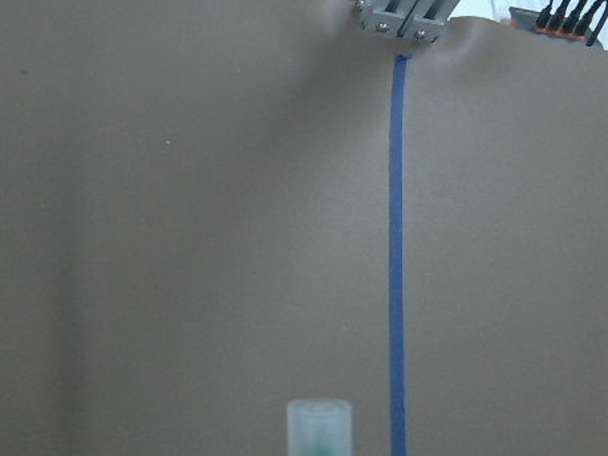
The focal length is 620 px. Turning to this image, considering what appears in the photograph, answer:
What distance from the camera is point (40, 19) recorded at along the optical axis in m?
0.439

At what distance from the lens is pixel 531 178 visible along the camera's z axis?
19.28 inches

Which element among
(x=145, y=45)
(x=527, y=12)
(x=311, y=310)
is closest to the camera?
(x=311, y=310)

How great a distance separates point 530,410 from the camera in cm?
42.7

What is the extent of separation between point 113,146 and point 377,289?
20.8 cm

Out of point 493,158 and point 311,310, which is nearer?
point 311,310

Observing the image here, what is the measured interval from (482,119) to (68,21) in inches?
12.92

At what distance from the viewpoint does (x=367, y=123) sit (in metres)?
0.472

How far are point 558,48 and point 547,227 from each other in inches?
6.74

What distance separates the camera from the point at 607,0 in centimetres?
57.6

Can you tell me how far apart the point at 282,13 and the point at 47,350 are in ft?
1.002

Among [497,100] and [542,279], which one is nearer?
[542,279]

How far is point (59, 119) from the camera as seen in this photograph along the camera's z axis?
41.8 cm

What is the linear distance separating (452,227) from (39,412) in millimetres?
303

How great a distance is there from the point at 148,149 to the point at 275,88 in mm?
109

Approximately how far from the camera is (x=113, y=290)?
38.9cm

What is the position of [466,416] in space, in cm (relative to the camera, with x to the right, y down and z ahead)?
(10.7, 12.4, 41.6)

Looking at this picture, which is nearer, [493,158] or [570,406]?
[570,406]

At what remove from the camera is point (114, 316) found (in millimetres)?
385

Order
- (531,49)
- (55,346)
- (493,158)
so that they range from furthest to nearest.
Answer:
(531,49) → (493,158) → (55,346)

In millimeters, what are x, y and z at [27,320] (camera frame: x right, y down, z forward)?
(-169, 56, 372)

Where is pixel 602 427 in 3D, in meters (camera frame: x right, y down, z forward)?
(0.204, 0.137, 0.435)

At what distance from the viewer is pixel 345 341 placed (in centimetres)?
41.3
